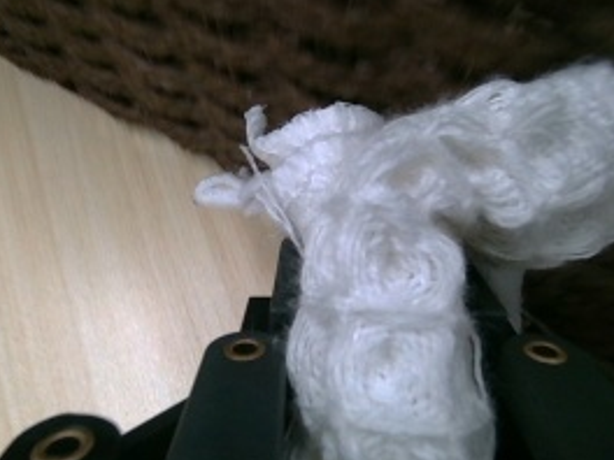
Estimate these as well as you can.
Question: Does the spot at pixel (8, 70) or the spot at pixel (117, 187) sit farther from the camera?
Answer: spot at pixel (8, 70)

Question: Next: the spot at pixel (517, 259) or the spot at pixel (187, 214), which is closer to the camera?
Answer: spot at pixel (517, 259)

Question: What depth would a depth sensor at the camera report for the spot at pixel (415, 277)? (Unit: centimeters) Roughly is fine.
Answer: 7

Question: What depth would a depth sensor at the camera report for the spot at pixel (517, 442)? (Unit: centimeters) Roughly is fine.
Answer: 6

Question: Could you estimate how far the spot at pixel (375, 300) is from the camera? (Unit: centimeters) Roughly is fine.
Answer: 7

